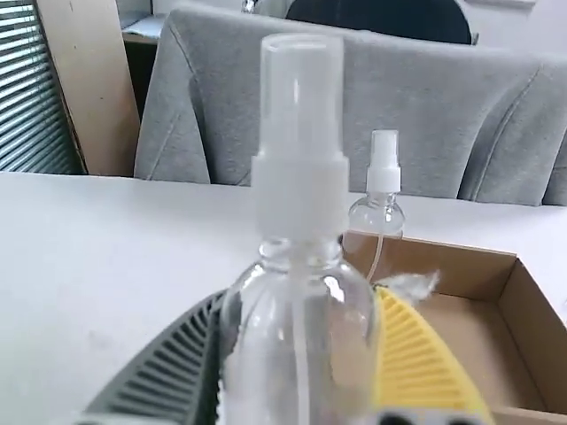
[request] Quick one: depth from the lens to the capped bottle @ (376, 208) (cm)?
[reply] 28.7 cm
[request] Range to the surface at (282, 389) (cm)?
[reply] 9.5 cm
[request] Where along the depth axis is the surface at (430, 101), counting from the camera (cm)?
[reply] 44.0 cm
